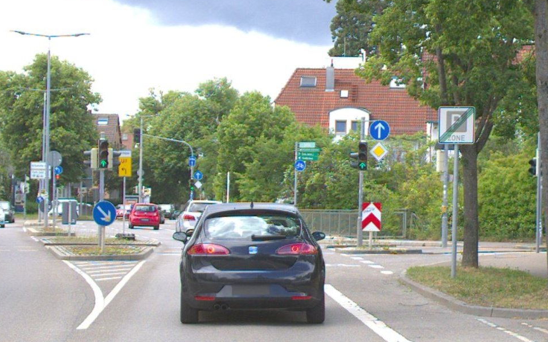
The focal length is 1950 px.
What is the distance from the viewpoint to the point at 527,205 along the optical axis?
66088 mm

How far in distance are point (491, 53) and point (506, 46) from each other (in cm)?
33

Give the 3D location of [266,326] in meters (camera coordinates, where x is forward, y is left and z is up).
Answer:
(23.12, 0.09, -1.83)

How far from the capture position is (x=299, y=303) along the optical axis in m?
22.2

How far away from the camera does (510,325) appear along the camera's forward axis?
2356 cm

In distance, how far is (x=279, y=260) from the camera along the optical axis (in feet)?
72.7

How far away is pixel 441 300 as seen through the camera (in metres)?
28.6

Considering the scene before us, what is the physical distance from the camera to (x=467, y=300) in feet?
88.4

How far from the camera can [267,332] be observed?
22.1m

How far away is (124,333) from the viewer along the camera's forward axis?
21796mm

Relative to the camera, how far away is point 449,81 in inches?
1376

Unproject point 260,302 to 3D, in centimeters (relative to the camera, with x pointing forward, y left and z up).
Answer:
(2227, 15, -149)

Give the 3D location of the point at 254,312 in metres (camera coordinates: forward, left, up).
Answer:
(22.16, 0.22, -1.60)
